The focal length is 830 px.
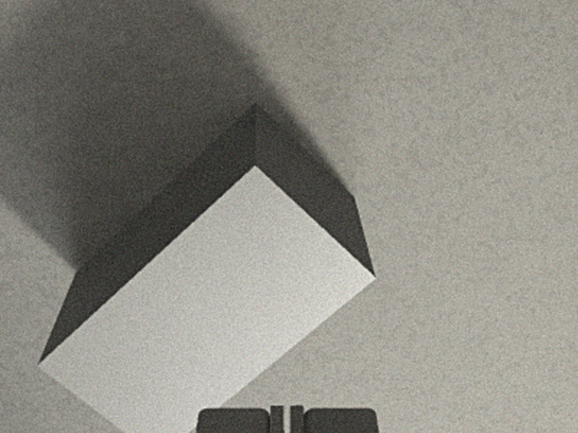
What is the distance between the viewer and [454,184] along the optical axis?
214mm

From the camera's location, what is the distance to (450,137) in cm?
20.9

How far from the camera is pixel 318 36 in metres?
0.196

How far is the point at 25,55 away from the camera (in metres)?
0.196
